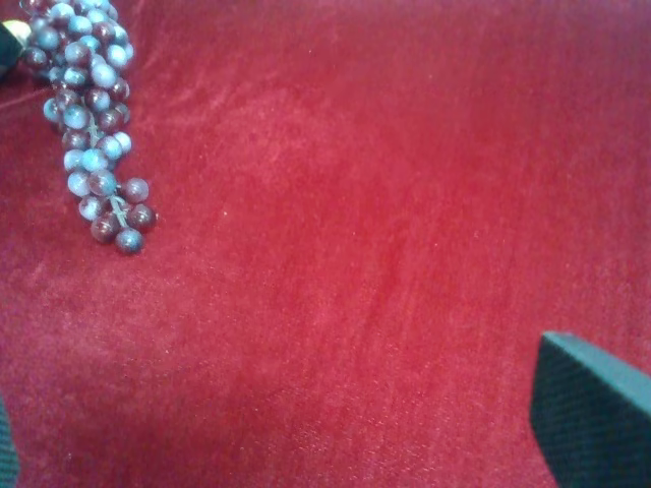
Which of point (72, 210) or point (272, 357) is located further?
point (72, 210)

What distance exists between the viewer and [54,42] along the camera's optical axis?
49.4 centimetres

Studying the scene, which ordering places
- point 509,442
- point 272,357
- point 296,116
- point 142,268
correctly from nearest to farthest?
1. point 509,442
2. point 272,357
3. point 142,268
4. point 296,116

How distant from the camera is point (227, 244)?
43.2 centimetres

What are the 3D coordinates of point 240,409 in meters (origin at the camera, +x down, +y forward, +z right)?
(0.090, 0.367, -0.053)

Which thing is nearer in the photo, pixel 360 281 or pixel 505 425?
pixel 505 425

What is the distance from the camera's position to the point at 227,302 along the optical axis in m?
0.407

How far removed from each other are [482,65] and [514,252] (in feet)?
0.612

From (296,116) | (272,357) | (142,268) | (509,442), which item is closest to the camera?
(509,442)

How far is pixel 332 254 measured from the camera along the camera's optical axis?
42.3 centimetres

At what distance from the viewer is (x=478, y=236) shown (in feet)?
1.391

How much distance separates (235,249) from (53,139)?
189 mm

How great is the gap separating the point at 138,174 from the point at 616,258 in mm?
343

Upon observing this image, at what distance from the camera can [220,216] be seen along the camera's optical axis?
0.447 metres

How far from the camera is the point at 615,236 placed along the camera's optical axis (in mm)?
418

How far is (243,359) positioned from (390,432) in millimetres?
99

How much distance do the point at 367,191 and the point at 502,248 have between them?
0.103 meters

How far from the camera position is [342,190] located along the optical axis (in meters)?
0.453

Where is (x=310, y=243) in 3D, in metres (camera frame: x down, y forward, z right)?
(-0.009, 0.429, -0.014)

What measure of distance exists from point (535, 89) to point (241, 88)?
0.780ft

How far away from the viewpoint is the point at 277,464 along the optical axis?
1.144 ft

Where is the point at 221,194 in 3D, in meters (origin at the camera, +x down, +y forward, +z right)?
(-0.045, 0.458, -0.081)
